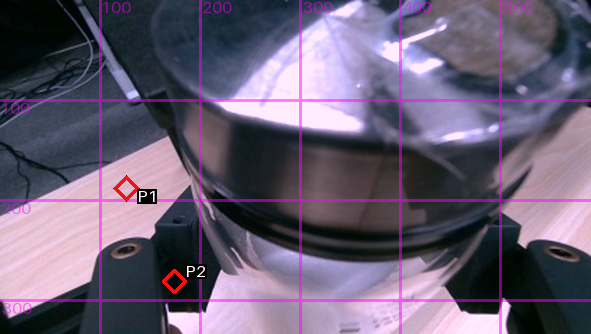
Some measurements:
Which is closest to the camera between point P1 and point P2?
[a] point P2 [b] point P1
a
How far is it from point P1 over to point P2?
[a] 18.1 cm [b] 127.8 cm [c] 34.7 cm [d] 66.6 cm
c
